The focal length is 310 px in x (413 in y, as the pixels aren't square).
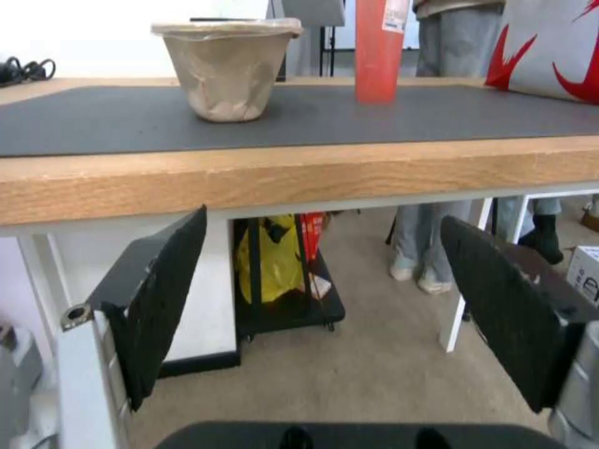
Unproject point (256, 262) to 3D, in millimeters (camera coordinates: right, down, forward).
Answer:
(-154, 99, 1093)

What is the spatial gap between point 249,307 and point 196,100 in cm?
92.9

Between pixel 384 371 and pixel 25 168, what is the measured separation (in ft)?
3.477

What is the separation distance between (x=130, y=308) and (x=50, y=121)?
314mm

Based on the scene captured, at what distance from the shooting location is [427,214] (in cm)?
135.9

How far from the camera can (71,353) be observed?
67 millimetres

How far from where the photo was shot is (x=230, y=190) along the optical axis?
20.5cm

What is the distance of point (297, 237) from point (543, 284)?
1.108m

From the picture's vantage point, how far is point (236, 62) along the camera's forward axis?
0.839 feet

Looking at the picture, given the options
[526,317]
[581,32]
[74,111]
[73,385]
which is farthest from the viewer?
[581,32]

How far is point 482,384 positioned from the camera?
1.017m

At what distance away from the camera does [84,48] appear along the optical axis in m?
0.720

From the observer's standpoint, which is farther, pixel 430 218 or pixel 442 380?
pixel 430 218

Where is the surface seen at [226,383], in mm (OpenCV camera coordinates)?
(-245, 397, 1009)

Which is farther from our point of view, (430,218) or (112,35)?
(430,218)

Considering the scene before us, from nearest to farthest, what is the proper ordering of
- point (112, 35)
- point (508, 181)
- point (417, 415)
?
point (508, 181) → point (112, 35) → point (417, 415)

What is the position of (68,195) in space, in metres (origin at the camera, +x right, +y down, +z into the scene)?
(-0.145, -0.014, 0.188)

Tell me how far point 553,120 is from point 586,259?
1.179 metres

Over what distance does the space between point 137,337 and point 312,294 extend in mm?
1147

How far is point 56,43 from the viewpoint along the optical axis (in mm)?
708

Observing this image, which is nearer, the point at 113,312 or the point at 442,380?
the point at 113,312

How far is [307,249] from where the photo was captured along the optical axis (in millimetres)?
1217

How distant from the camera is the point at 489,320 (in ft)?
0.320
